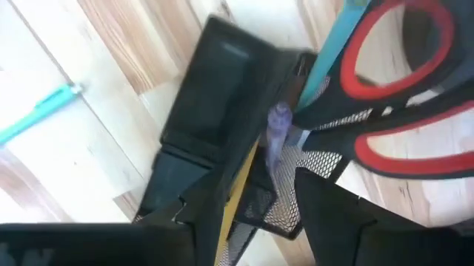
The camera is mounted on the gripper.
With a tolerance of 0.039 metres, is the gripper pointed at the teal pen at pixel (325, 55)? no
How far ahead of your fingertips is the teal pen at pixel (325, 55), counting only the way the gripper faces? Roughly 0.012 metres ahead of the tips.
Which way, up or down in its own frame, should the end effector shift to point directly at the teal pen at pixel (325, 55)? Move the gripper up.
